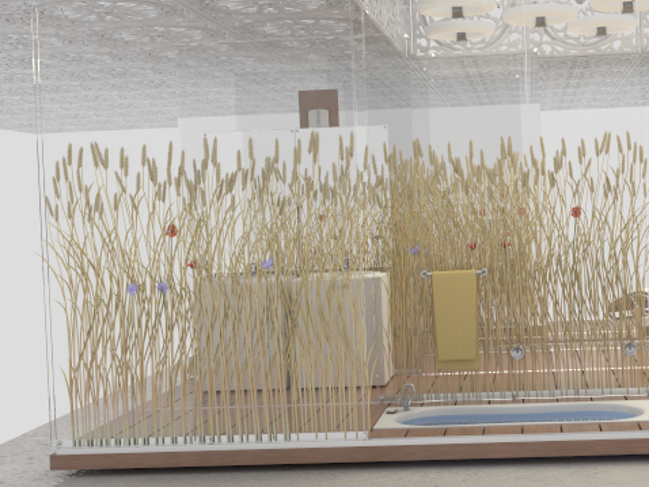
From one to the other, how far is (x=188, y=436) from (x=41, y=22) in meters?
2.46

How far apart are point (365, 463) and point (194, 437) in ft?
3.19

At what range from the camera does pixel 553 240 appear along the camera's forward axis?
7733 millimetres

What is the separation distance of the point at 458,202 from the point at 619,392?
5.33 feet

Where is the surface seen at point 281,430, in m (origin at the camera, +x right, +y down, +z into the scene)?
(-0.23, 1.04, 6.80)

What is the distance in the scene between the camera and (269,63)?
6735 millimetres

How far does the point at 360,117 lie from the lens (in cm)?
918

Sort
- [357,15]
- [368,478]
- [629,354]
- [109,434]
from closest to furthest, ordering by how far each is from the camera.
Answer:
[368,478] < [109,434] < [629,354] < [357,15]

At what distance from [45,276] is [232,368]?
3.88 ft

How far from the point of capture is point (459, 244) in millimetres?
7837

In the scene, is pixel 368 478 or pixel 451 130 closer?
pixel 368 478

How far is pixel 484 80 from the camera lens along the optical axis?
306 inches

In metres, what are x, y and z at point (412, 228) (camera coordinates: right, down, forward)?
(0.58, -0.10, 7.89)

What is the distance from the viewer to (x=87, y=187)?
694 centimetres

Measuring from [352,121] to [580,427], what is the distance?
2.15 metres

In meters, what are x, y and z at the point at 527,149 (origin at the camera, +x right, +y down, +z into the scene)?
(1.32, -0.61, 7.74)

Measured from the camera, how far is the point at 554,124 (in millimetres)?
7706

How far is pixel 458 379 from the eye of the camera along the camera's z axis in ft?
25.8

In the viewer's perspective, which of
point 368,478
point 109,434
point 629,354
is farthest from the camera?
point 629,354

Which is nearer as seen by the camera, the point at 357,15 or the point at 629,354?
the point at 629,354

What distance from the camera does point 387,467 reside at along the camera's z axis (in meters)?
6.78

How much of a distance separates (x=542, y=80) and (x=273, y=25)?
6.43ft
